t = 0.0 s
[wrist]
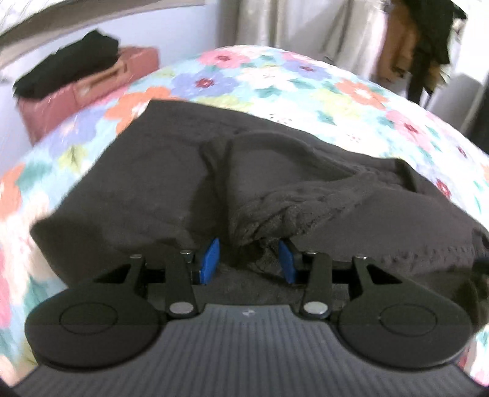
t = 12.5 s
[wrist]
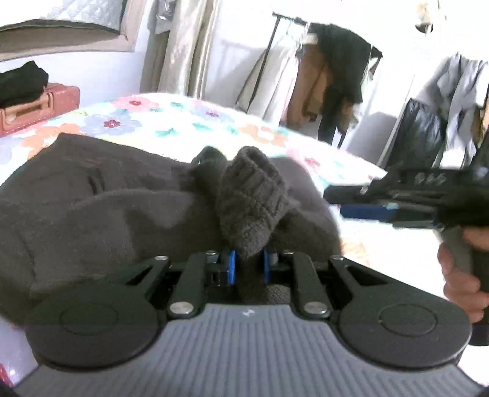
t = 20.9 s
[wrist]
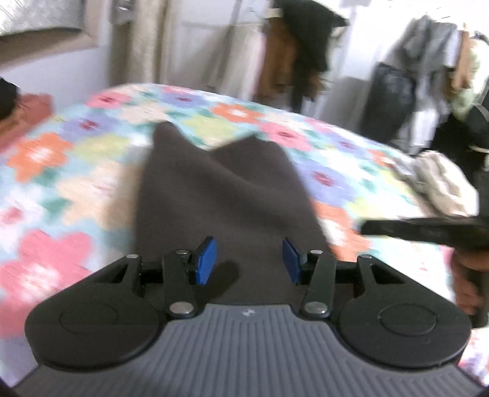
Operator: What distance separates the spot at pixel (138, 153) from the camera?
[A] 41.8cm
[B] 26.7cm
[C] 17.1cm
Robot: A
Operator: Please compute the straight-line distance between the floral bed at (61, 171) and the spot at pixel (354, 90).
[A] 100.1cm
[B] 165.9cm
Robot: B
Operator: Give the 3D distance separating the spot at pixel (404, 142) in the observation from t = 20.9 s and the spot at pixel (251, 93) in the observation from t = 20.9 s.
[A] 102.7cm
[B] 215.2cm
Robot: A
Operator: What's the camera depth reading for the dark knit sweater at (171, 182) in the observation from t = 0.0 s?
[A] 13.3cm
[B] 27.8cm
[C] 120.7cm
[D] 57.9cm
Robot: B
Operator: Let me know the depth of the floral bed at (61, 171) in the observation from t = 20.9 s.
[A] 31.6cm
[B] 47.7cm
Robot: A
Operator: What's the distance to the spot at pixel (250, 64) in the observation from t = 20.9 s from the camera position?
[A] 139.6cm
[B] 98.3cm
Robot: B
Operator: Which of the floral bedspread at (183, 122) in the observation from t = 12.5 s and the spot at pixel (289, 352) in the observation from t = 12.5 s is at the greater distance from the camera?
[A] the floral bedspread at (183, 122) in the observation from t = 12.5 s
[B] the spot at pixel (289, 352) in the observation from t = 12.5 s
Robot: A
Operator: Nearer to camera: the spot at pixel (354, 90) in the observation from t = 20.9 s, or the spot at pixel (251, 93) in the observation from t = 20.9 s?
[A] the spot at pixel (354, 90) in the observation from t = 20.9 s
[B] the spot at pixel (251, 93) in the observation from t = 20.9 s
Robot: B
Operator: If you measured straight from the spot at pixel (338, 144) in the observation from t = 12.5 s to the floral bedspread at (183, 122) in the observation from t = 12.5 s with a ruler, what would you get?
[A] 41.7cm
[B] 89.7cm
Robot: B
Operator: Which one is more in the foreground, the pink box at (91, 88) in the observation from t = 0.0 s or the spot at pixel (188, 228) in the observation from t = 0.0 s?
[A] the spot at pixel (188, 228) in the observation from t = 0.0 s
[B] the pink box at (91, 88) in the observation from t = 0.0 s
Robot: A
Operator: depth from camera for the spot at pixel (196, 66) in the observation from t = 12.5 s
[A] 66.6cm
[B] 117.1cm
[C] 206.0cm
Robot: B
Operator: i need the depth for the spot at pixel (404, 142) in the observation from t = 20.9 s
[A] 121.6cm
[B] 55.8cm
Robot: A
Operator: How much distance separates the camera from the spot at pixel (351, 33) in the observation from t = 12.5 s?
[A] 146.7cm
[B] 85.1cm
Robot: B
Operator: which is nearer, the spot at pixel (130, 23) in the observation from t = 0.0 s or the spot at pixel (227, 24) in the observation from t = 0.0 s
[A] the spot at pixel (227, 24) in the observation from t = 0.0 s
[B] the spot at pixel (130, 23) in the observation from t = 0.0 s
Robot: B
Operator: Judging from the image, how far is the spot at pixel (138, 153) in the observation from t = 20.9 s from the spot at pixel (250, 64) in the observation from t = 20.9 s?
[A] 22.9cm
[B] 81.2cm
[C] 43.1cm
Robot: B
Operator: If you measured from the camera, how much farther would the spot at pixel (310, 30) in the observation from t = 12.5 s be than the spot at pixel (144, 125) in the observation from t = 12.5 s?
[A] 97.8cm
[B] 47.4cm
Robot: B
